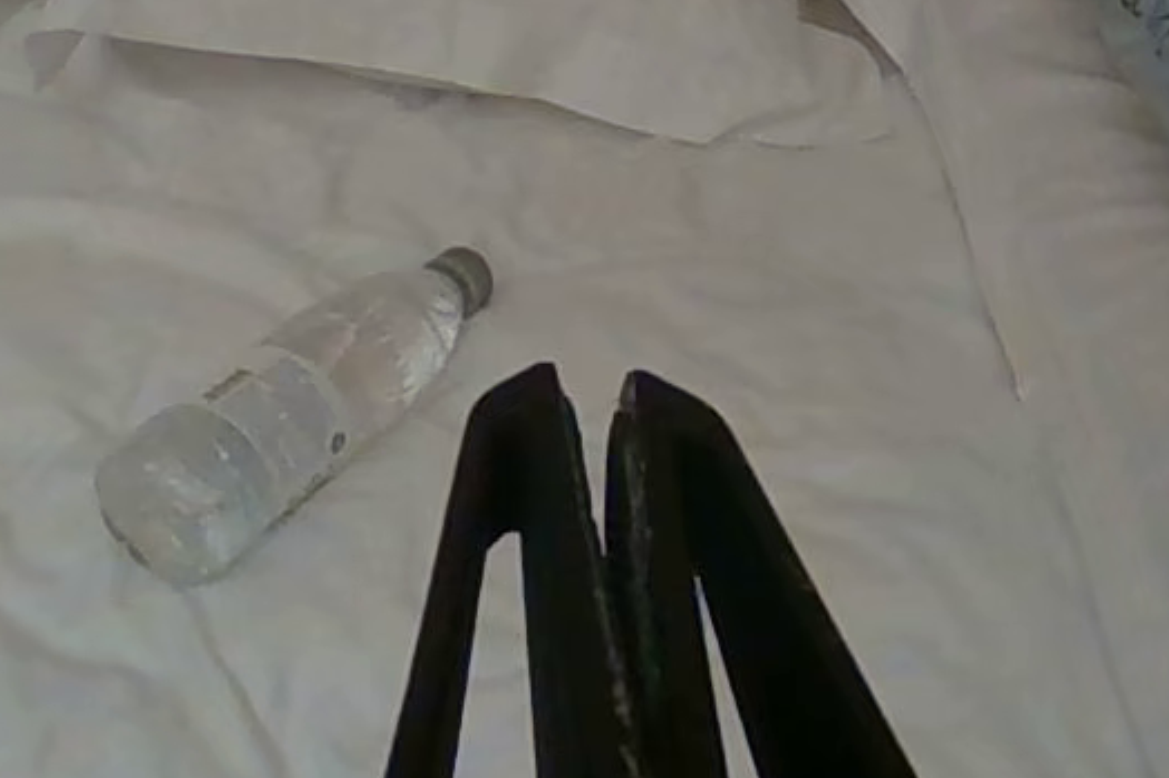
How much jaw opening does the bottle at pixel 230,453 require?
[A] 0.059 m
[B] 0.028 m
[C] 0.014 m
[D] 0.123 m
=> [A]
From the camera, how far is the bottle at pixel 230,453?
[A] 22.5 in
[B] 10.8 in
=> [A]
